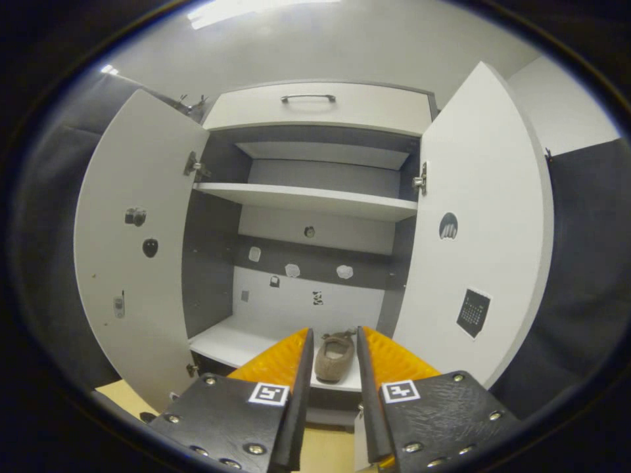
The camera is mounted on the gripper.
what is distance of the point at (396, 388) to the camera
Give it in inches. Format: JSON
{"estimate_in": 2.3}
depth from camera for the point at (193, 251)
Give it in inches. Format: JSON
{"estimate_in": 18.0}
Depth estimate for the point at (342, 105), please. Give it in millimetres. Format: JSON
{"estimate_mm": 350}
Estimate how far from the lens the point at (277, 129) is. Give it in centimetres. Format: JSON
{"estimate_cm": 40.0}
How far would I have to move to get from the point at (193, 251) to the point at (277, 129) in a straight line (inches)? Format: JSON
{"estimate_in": 14.7}
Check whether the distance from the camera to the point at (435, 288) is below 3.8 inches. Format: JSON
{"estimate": false}
